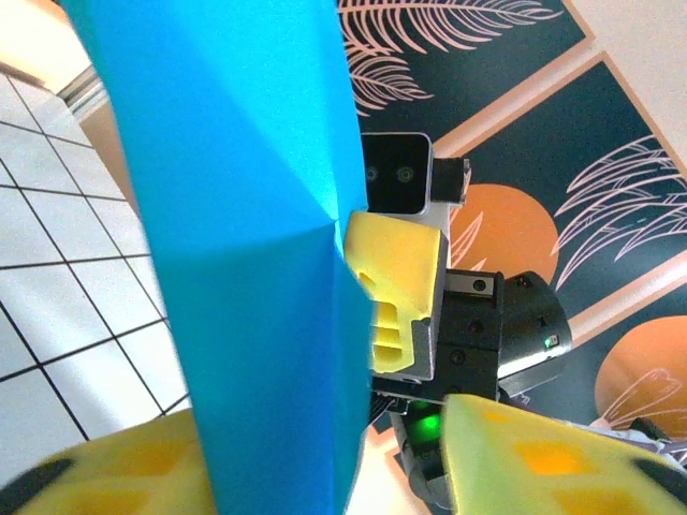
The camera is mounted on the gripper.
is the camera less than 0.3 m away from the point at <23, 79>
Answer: no
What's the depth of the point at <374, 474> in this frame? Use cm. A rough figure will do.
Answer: Approximately 72 cm.
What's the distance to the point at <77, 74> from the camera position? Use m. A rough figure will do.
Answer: 0.70 m or so.
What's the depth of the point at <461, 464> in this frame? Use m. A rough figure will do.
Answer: Close to 0.08 m.
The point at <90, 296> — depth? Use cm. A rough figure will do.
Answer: 47 cm, roughly.
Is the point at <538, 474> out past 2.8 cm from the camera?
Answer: yes
